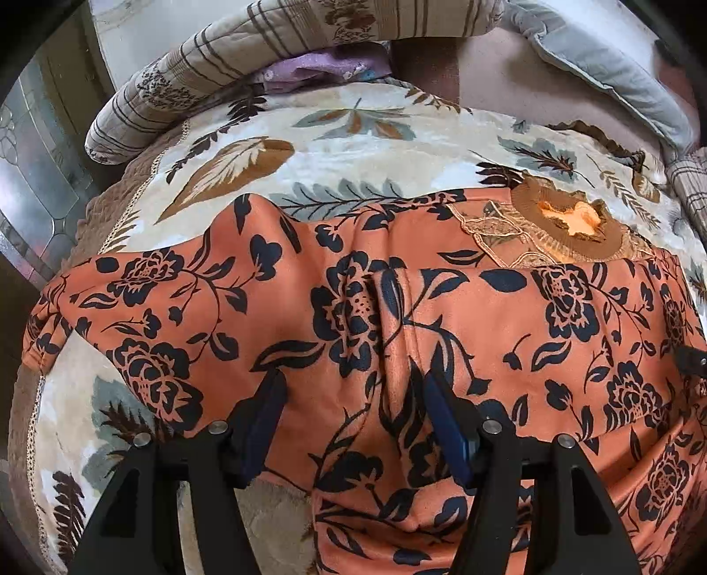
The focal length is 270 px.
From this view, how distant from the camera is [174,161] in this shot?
29.4 cm

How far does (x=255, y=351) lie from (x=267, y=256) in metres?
0.052

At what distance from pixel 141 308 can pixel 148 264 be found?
0.156 ft

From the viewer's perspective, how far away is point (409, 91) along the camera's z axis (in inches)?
12.94

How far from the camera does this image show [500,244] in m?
0.183

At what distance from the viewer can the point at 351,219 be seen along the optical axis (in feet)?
0.641

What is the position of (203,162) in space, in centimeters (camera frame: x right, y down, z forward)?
(-19.3, -18.4, 27.7)

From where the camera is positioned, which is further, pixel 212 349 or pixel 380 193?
pixel 380 193

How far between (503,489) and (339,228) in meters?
0.180

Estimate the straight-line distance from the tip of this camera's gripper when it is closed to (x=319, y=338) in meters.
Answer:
0.025

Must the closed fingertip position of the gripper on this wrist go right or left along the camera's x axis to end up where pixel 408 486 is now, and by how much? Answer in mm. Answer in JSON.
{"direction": "right", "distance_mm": 26}

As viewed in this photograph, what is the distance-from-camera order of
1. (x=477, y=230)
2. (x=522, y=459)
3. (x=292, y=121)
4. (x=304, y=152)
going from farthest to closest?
(x=292, y=121) → (x=304, y=152) → (x=477, y=230) → (x=522, y=459)

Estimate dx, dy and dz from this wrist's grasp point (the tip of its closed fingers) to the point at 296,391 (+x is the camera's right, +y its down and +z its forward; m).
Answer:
(-0.026, 0.006, -0.010)

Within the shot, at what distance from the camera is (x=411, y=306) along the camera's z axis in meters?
0.138

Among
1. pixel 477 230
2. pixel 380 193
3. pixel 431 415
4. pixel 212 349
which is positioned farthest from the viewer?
pixel 380 193

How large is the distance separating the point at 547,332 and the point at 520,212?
0.120 meters

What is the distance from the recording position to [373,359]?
0.417ft

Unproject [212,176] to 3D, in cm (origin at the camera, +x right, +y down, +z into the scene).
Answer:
(-15.9, -14.5, 25.2)

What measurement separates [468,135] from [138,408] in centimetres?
45.0

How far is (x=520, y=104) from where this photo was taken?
315mm

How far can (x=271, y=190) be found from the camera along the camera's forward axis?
22.7 cm

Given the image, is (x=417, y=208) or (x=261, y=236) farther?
(x=417, y=208)

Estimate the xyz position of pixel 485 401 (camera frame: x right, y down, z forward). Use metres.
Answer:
(0.067, 0.049, 0.119)

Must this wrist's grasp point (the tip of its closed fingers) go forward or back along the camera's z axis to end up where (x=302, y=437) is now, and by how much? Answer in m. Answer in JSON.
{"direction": "back", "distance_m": 0.019}

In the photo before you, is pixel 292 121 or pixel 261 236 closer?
pixel 261 236

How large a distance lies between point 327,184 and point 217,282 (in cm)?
13.4

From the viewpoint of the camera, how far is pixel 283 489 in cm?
11.1
